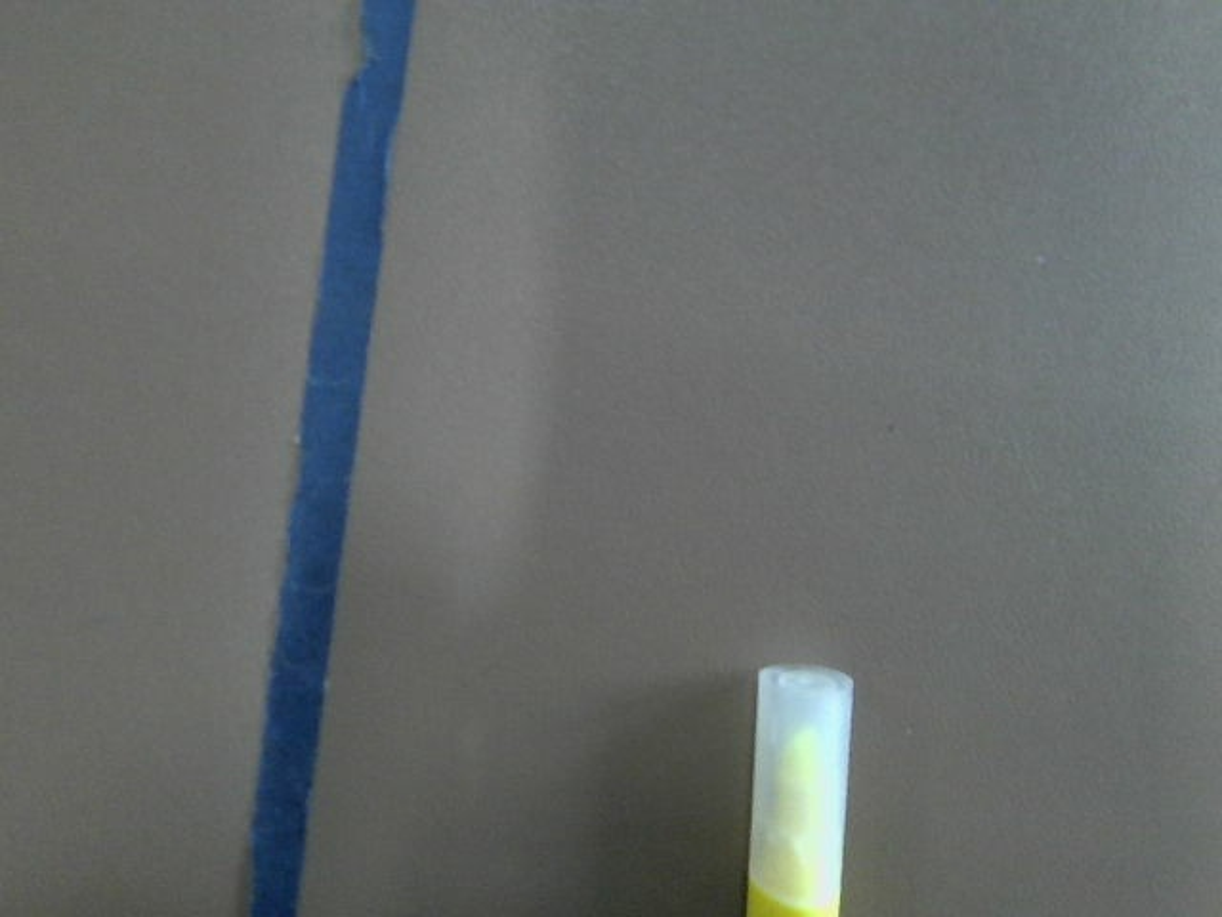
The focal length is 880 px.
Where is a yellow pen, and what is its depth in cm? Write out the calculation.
Location: (804, 705)
Endpoints: (752, 790), (846, 794)
Apparent size = sqrt((846 - 752)^2 + (794 - 790)^2) = 94 px
True size: about 1.7 cm
Depth = focal length * true size / apparent size = 880 * 1.7 / 94 = 15.9 cm
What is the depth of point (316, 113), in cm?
15.1
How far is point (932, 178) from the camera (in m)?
0.15
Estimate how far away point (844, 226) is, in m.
0.15
